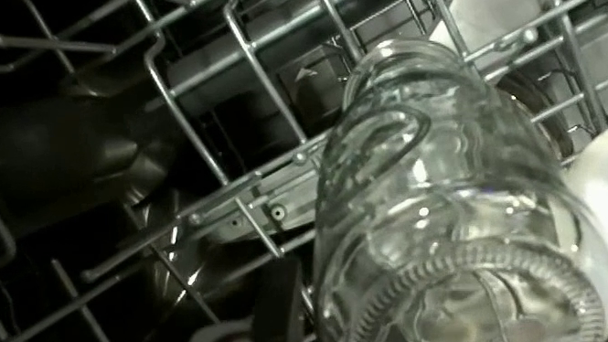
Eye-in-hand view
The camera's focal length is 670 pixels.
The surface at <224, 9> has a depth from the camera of 29.6 centimetres.
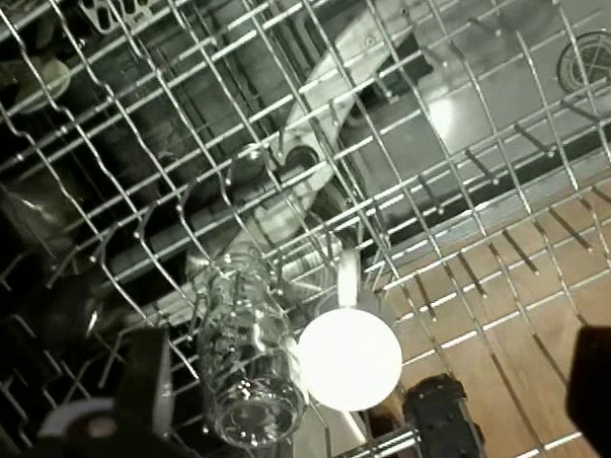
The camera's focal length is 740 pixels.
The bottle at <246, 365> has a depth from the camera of 52.7 centimetres.
